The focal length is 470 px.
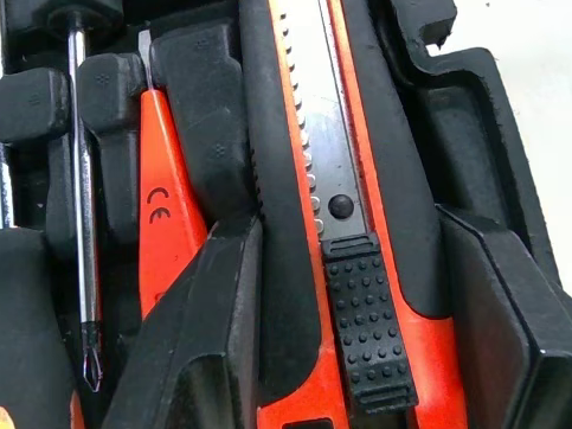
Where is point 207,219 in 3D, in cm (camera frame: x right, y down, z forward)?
(-1.6, 0.1, 10.1)

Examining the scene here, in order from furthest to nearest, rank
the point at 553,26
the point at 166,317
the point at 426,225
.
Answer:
the point at 553,26 → the point at 426,225 → the point at 166,317

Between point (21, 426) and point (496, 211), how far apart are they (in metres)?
0.10

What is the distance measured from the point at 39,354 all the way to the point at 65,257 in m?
0.02

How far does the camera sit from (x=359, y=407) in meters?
0.08

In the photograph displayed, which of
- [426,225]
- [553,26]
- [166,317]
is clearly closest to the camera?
[166,317]

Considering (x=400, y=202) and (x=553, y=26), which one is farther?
(x=553, y=26)

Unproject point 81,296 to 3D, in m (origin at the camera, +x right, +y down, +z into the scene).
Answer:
(-0.045, 0.018, 0.106)

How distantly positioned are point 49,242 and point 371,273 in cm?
7.3

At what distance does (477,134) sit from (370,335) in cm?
4.7

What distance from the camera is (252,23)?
0.11m

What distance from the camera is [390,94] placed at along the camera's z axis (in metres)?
0.10

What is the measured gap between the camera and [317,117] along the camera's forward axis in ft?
0.34

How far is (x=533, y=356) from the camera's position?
60mm

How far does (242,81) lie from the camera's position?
10.4cm

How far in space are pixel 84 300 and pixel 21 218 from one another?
2.9cm

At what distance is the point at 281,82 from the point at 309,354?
0.06m

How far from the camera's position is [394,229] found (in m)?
0.09

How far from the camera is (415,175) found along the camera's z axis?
9.6 centimetres

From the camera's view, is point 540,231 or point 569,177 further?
point 569,177

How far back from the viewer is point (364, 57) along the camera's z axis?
0.338 feet

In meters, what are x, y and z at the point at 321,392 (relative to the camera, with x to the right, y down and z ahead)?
(0.007, 0.033, 0.087)
